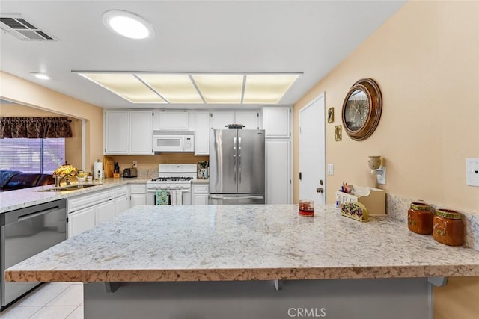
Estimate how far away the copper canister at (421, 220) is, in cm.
102.7
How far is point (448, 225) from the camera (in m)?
0.885
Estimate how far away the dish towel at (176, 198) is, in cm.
362.1
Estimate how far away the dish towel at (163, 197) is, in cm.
358.2
